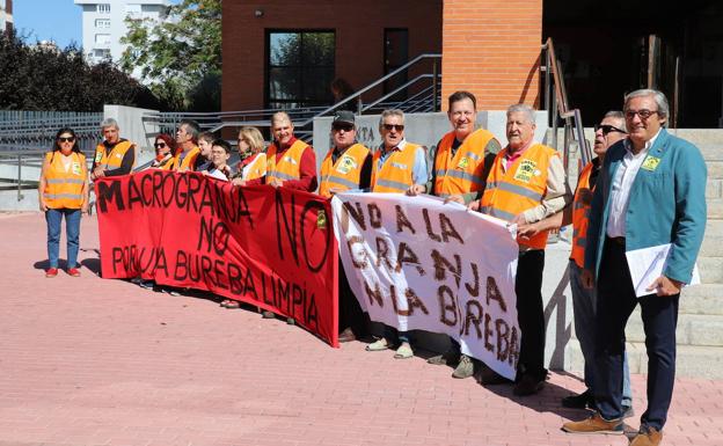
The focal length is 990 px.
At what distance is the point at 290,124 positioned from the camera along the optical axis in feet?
30.8

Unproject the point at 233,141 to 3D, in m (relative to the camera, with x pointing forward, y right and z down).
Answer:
(22.83, -2.96, -1.87)

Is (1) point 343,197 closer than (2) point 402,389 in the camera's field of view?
No

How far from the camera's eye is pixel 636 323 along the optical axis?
7559 millimetres

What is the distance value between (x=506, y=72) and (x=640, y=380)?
6.46 metres

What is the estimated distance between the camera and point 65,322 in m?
9.27

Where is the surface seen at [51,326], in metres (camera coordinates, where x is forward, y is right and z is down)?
(9.09, -2.85, 0.95)

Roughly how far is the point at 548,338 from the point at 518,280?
32.3 inches

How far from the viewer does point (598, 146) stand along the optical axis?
20.3 feet

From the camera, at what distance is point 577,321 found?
6402 mm

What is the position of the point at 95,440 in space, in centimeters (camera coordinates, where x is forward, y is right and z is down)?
(563, -151, 124)

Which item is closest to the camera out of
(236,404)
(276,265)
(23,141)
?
(236,404)

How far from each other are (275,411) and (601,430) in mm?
2007

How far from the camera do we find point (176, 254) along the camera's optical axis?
11.0 meters

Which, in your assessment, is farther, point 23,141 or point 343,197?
point 23,141

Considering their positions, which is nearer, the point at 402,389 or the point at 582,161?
the point at 402,389

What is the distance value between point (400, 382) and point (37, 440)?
2546mm

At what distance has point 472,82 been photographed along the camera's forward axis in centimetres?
1289

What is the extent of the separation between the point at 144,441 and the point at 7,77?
3517 centimetres

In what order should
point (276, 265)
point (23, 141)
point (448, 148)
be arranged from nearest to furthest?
point (448, 148)
point (276, 265)
point (23, 141)

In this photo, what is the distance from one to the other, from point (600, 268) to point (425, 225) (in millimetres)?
2093

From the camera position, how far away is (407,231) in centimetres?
774

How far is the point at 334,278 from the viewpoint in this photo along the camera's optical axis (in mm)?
8172
